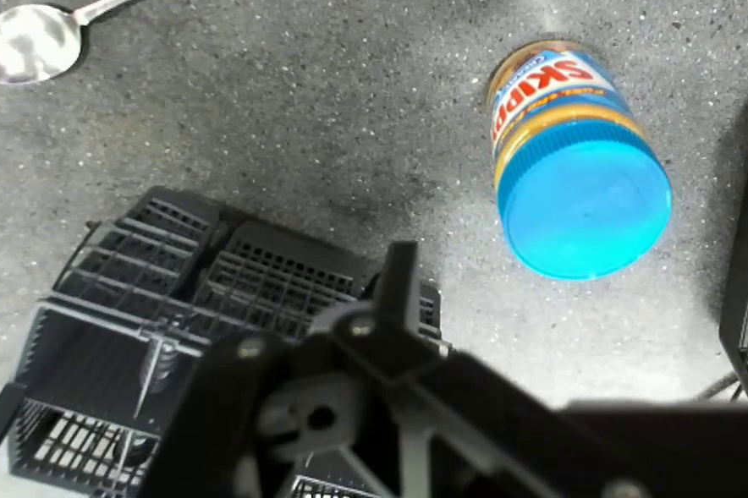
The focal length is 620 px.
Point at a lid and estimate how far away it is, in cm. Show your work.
Location: (589, 207)
Endpoints: (507, 237), (658, 162)
Size in the image = sqrt((658 - 507)**2 + (237 - 162)**2) = 169 px
Real size ~ 6.8 cm
Depth = focal length * real size / size in the image = 620 * 6.8 / 169 = 24.9 cm
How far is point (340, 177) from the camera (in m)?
0.394
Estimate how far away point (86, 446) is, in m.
0.390
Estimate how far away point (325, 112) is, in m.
0.373
